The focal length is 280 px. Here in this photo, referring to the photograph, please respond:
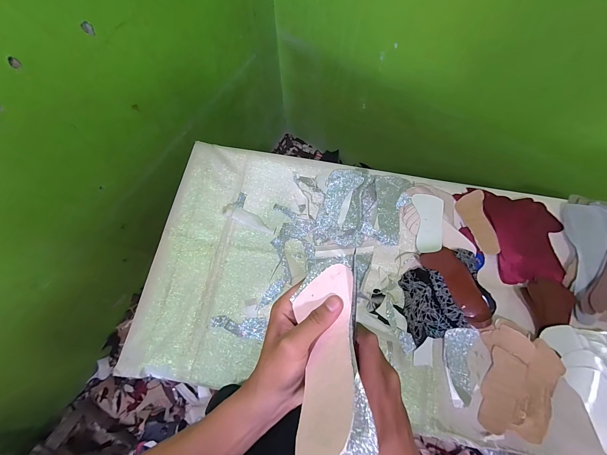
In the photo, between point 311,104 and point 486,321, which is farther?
point 311,104

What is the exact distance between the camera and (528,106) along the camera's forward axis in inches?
33.79

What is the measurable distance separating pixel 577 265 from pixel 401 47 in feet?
2.56

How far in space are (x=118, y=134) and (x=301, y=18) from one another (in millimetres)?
717

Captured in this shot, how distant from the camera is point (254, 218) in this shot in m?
0.75

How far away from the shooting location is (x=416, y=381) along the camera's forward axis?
0.63 metres

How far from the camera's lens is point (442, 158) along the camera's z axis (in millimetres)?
1260

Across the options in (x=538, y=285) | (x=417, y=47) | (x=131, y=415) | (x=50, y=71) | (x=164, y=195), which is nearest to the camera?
(x=50, y=71)

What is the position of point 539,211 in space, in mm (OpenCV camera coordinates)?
(591, -41, 709)

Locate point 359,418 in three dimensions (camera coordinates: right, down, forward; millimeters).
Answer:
(40, 136, 201)

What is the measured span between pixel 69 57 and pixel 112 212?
0.45 metres

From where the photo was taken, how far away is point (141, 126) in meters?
0.81

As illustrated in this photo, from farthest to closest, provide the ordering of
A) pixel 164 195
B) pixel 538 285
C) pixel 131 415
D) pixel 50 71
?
pixel 131 415 > pixel 164 195 > pixel 538 285 > pixel 50 71

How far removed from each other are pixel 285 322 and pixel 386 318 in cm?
46.1

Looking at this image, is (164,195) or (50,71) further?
(164,195)

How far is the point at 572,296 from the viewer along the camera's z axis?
0.65m

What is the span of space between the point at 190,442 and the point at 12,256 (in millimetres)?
740

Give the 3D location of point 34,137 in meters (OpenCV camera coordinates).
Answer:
(-0.582, -0.196, 0.611)

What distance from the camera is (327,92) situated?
50.34 inches

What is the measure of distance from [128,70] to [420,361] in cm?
97.9

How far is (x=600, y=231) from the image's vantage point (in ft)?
2.25

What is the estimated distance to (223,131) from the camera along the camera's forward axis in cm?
120.3

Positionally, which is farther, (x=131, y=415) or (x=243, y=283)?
(x=131, y=415)
